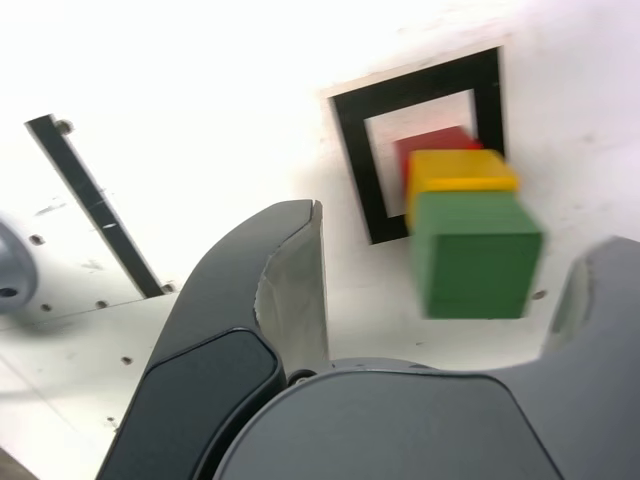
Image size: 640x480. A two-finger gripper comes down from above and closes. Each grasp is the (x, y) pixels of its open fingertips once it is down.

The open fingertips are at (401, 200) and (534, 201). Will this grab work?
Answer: Yes

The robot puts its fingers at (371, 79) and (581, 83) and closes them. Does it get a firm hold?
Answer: No

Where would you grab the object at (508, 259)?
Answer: [[381, 246], [545, 226]]

